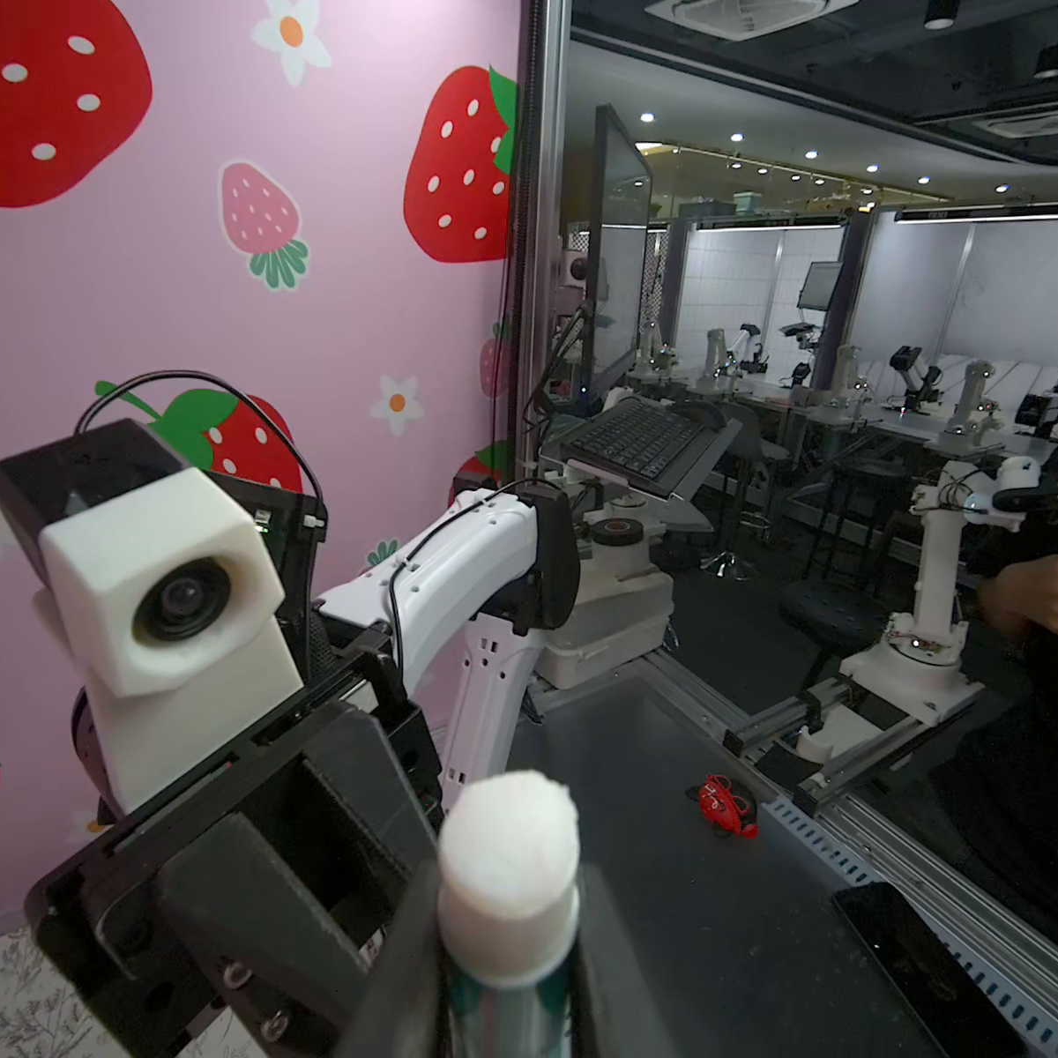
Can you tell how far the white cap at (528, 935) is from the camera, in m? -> 0.067 metres
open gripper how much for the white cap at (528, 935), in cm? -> 1.6 centimetres
